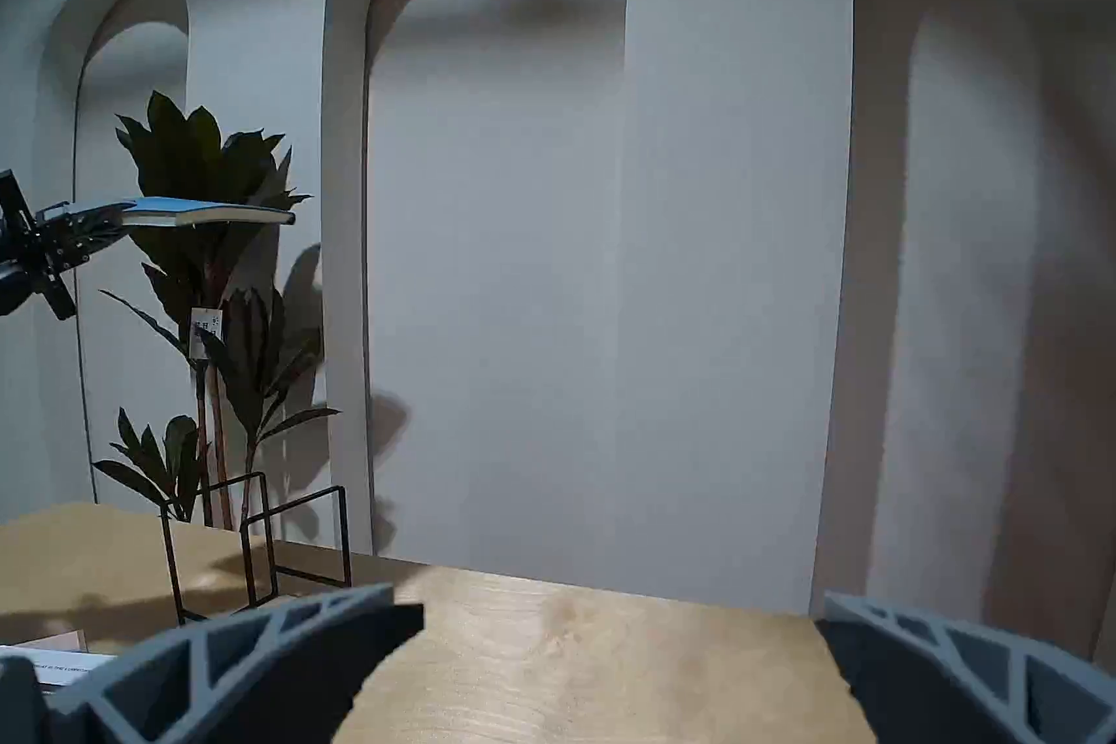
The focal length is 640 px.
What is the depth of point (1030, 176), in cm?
137.6
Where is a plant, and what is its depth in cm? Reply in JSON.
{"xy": [165, 476], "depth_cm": 150.1}
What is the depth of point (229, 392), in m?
1.53
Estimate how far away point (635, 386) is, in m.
1.50
